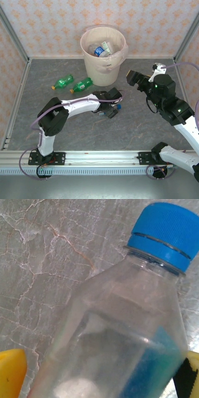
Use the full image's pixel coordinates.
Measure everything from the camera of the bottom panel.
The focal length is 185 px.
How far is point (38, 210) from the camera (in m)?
0.12
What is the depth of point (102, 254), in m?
0.12
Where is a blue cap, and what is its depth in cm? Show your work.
Position in the image: (168, 230)
Endpoints: (157, 259), (180, 206)
Span in the image = √((180 - 157)² + (259 - 206)²) = 58 px
Physical span ≈ 2.2 cm
Depth = focal length · physical span / span in the image = 185 · 2.2 / 58 = 7.0 cm
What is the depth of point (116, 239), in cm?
11.5
